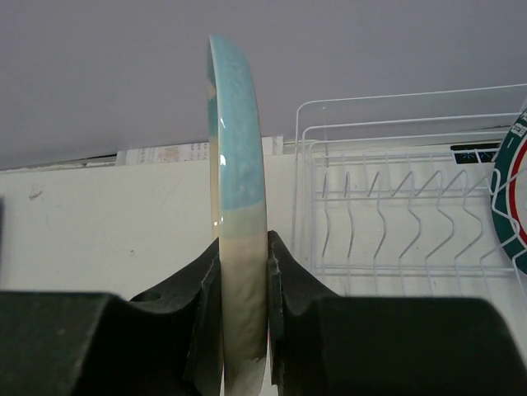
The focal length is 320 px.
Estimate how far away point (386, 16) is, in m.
0.374
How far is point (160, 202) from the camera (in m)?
0.529
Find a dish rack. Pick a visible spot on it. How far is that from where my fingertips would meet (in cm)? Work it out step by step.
Where the fingertips would meet: pixel (250, 238), depth ≈ 14.9 cm
Dish rack: pixel (394, 206), depth ≈ 44.5 cm
Forward = object depth - fingertip depth = 44.5 - 14.9 = 29.6 cm
Right of the fingertips ≈ 18.6 cm
Down from the fingertips ≈ -1.1 cm
Straight-line distance = √(forward² + right² + down²) = √(29.6² + 18.6² + (-1.1)²) = 35.0 cm
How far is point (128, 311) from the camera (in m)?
0.039
